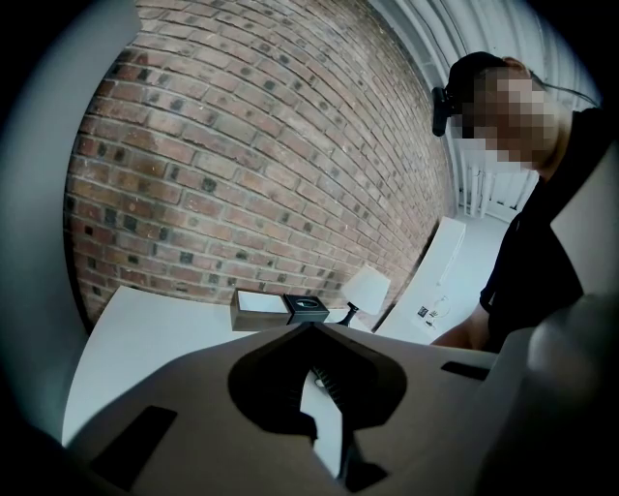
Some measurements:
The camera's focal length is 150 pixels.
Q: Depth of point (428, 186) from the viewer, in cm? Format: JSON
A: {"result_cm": 97.5}
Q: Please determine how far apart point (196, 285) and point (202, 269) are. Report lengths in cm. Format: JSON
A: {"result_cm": 6.9}
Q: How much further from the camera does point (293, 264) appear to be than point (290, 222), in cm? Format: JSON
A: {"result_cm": 8.4}
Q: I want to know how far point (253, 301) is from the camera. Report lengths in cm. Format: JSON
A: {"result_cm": 49.7}
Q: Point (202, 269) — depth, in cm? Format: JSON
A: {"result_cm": 42.3}
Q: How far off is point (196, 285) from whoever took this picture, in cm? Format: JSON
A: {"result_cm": 42.9}
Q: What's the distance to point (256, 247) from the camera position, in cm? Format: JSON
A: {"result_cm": 49.7}
